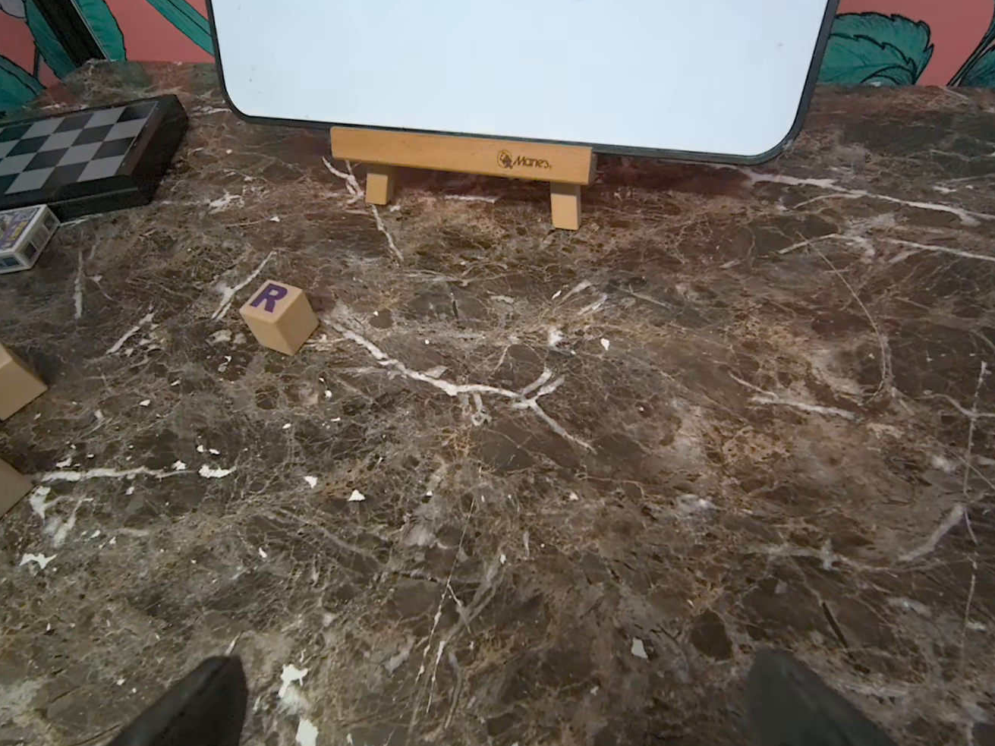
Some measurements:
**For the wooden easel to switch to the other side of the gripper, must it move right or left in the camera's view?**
right

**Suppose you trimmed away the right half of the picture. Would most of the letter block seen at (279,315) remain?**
yes

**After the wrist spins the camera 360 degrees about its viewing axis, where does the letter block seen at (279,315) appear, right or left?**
left

